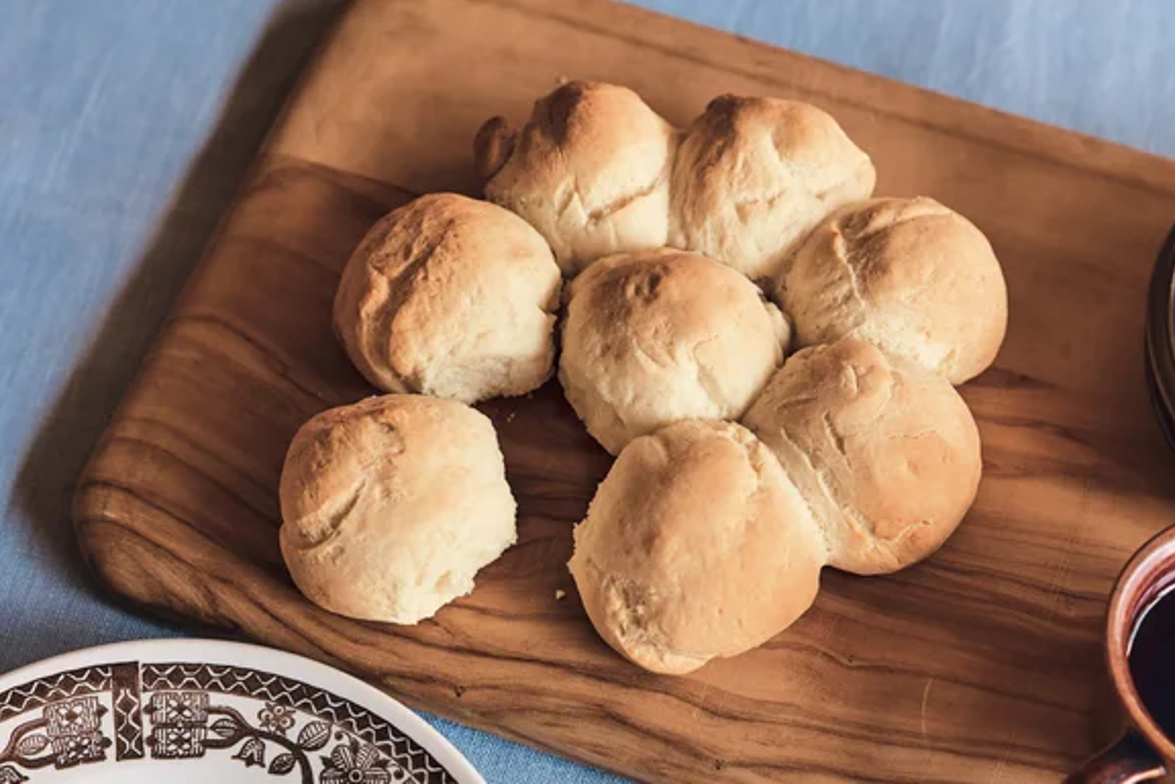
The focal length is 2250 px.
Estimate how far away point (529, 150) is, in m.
0.70
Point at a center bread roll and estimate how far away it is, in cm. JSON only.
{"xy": [696, 548], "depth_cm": 62.7}
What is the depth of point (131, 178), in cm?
78.4
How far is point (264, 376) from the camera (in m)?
0.69
